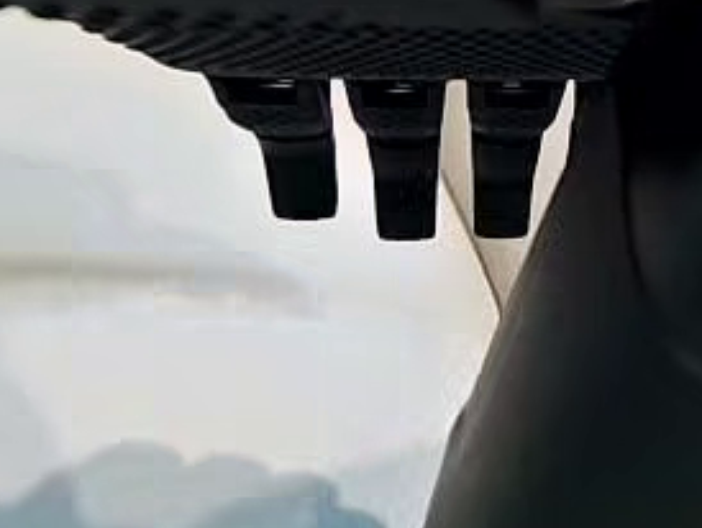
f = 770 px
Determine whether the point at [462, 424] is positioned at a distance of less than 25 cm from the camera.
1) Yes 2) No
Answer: 1) Yes
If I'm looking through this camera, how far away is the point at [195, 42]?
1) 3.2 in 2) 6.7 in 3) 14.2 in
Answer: 1) 3.2 in
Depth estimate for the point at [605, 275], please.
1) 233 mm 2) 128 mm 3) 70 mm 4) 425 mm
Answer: 3) 70 mm
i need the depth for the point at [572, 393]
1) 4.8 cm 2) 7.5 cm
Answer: 2) 7.5 cm
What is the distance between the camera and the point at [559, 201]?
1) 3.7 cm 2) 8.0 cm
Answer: 2) 8.0 cm
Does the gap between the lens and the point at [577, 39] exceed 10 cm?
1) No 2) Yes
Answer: 1) No
